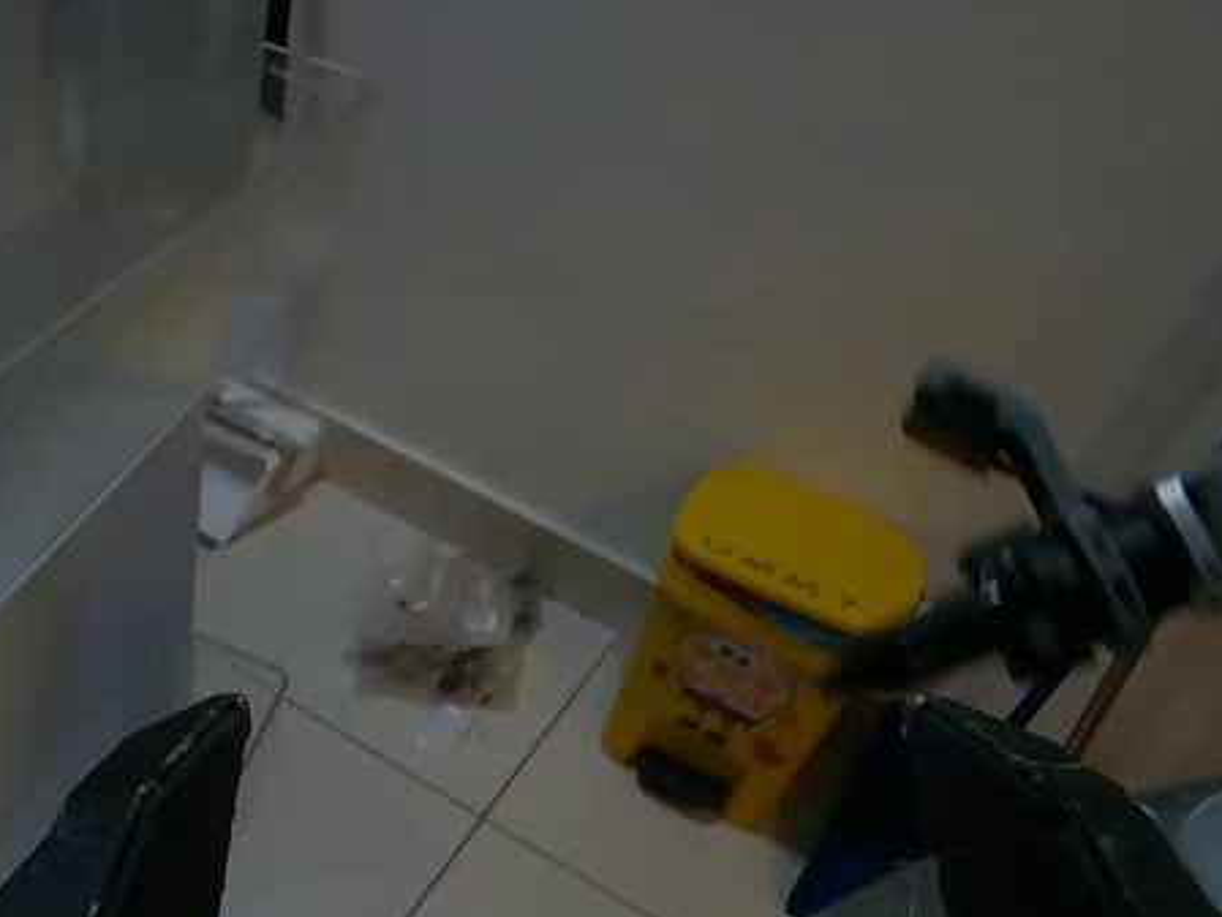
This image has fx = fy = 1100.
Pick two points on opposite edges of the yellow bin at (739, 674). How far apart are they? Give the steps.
Physical span ≈ 33.9 cm
Opposite edges: (676, 801), (829, 497)
Span in the image = sqrt((829 - 676)^2 + (801 - 497)^2) = 340 px
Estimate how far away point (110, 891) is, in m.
0.08
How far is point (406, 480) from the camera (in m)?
1.31
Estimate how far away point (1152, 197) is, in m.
0.84
